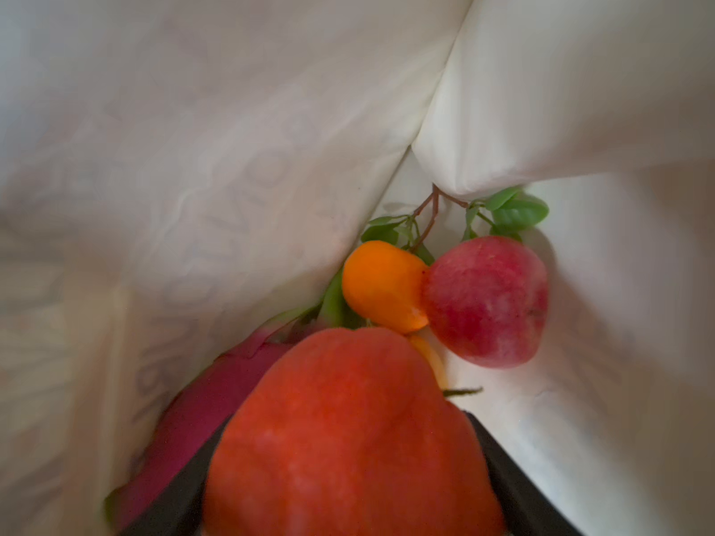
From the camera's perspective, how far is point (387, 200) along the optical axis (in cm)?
22.5

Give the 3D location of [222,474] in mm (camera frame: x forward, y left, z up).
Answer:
(63, 28, -41)

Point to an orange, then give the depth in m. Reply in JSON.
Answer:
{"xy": [383, 282], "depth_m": 0.189}

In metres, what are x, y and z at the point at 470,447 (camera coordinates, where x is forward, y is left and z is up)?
(0.071, -0.026, -0.039)

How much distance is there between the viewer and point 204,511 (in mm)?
67

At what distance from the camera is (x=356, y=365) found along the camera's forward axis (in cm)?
7.2

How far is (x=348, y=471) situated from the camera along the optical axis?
0.187 ft

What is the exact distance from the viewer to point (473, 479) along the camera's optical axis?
6.6cm

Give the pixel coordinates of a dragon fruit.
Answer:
[200, 418]

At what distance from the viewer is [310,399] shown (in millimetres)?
66

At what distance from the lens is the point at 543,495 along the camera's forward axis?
0.064m

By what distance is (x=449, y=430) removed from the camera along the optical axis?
0.069m

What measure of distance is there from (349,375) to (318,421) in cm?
1.2

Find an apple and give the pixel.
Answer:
[485, 302]

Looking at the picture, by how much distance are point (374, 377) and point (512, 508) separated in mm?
38

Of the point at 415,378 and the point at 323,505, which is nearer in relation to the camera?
the point at 323,505

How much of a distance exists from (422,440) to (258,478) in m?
0.034

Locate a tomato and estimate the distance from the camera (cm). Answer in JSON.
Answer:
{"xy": [343, 431], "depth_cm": 6.1}
